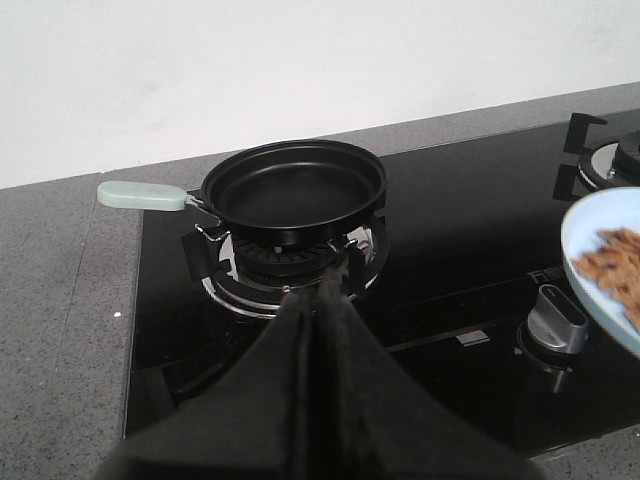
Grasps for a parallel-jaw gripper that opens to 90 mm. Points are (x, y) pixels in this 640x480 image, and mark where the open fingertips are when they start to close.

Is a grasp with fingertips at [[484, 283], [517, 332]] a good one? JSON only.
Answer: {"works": false, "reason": "slips"}

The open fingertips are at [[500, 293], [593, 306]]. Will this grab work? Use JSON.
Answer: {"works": false, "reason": "slips"}

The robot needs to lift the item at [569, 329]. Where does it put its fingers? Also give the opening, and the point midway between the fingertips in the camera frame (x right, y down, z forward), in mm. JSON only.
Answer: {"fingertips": [[502, 316], [610, 358]], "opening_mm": 76, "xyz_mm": [173, 88, 367]}

